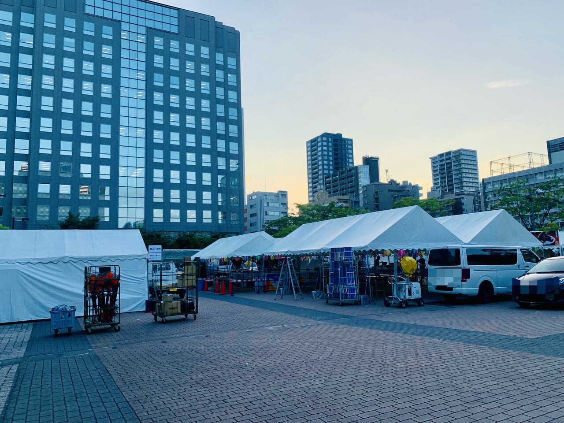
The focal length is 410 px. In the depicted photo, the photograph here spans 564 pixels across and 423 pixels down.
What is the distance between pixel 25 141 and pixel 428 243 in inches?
2281

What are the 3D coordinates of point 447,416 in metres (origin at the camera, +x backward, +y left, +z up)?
(-4.75, -1.90, -2.35)

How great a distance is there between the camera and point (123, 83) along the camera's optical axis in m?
62.6

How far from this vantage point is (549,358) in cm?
721

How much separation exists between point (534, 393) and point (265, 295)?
738 inches

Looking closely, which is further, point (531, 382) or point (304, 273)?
point (304, 273)

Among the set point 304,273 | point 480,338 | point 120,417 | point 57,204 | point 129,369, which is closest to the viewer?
point 120,417

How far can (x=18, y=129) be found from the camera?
56438 mm

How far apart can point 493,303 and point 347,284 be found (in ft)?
18.4

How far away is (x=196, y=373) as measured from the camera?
7172mm

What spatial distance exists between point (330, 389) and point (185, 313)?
9.23 metres

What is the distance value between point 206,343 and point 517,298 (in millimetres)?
10804

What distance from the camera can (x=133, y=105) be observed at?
6294 cm

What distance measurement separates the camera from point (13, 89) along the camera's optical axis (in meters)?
56.4

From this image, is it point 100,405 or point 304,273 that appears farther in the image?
point 304,273

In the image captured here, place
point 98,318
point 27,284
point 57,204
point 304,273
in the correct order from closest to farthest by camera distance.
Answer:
point 98,318
point 27,284
point 304,273
point 57,204

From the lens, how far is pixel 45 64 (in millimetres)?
57656

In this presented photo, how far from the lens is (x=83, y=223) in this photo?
50.5 m

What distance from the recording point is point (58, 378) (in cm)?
709

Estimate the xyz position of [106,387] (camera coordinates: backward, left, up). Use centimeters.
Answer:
(-648, 274, -275)

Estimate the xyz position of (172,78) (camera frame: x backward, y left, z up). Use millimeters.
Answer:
(-66688, 17571, 21404)

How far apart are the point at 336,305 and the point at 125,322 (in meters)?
8.20
